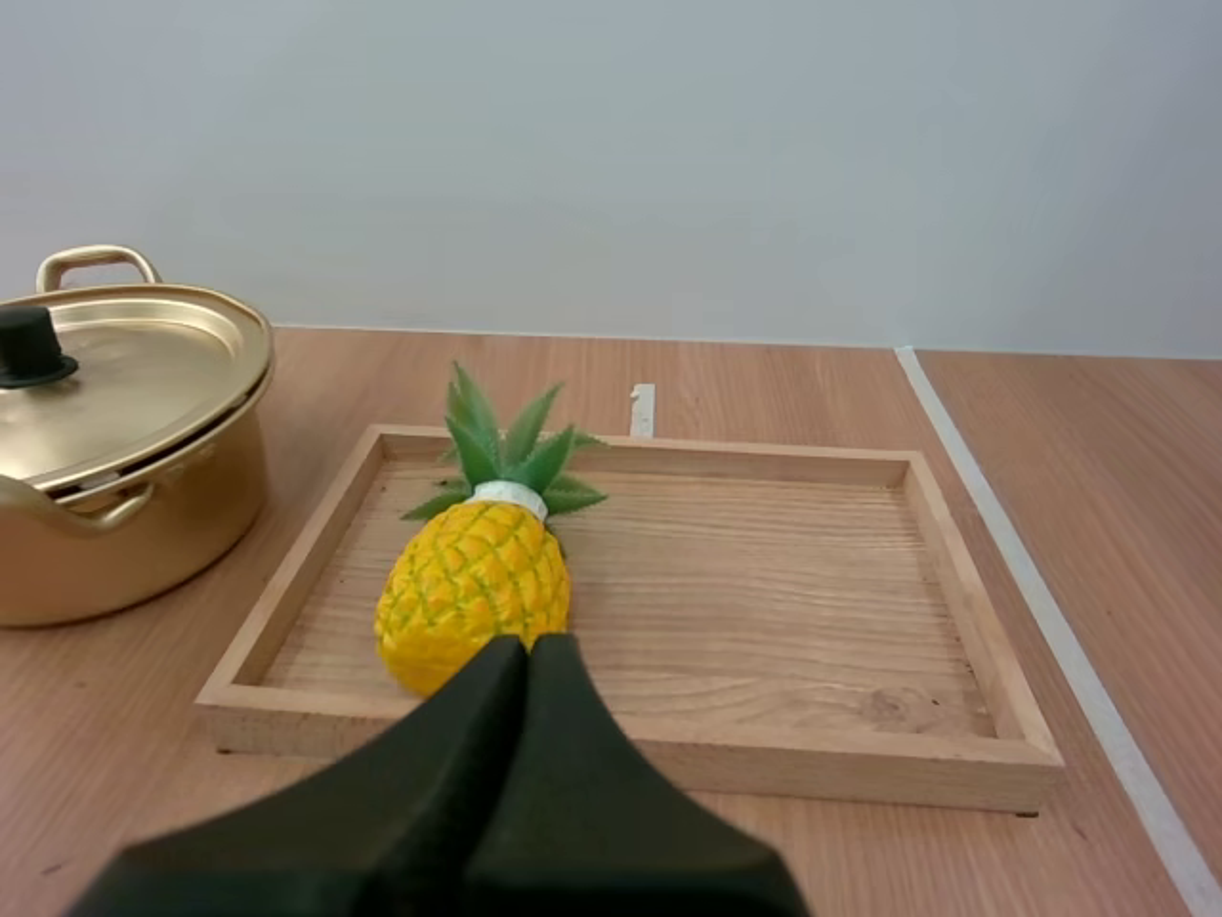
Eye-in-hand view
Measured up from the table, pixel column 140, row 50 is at sixteen centimetres.
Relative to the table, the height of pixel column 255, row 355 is seven centimetres.
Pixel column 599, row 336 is zero centimetres above the table.
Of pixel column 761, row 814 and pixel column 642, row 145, pixel column 642, row 145 is higher.
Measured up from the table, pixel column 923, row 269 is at five centimetres.
